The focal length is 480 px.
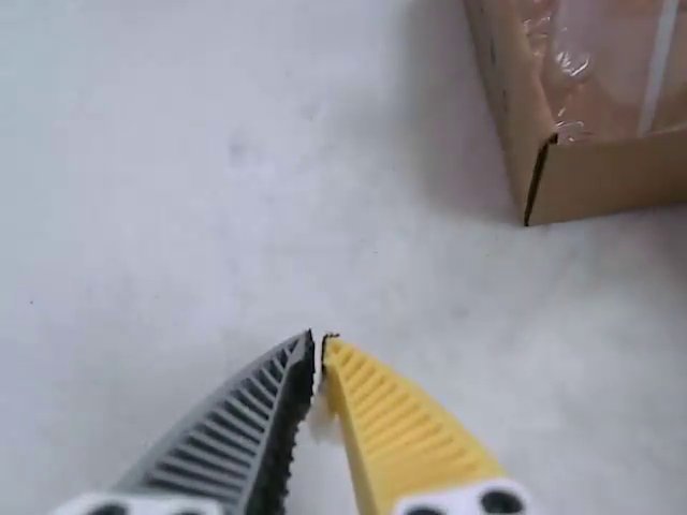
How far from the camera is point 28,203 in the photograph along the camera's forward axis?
23.7 cm

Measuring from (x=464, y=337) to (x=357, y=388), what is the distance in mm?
66

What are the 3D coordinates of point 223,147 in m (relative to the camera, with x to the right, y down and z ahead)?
(-0.056, -0.051, 0.223)

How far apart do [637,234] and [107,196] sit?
0.723ft

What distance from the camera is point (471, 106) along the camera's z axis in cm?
20.1

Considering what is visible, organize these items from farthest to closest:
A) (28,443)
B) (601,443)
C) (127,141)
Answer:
1. (127,141)
2. (28,443)
3. (601,443)

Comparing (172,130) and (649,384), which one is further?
(172,130)

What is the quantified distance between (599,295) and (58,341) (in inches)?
8.19

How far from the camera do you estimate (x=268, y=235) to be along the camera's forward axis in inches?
7.80

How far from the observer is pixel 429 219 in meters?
0.185

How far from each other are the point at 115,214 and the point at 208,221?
0.048 metres

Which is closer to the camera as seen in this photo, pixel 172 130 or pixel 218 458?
pixel 218 458

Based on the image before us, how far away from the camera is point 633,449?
14.3 cm

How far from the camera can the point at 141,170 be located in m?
0.229

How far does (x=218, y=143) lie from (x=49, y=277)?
0.095 meters

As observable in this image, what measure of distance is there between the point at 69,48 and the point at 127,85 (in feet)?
0.194

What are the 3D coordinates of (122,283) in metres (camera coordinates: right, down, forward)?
(-0.094, 0.010, 0.205)

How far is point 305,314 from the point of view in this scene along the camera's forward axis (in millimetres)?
181

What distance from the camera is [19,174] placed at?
24.7 centimetres

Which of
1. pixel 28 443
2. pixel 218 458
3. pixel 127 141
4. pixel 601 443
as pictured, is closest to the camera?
pixel 218 458

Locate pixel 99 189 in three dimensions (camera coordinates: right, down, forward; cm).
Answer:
(-11.6, -3.3, 23.0)

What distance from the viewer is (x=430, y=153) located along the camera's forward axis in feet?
0.645

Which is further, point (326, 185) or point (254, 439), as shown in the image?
point (326, 185)
